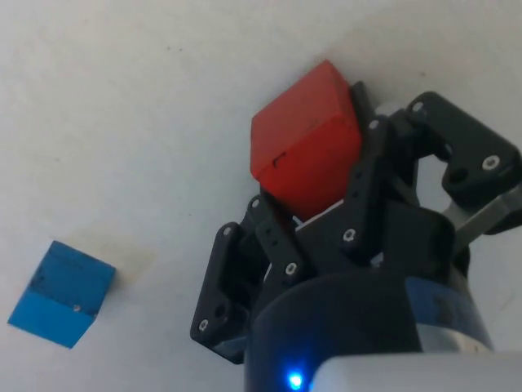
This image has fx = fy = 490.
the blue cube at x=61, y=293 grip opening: 5.0 cm
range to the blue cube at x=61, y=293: 34.7 cm
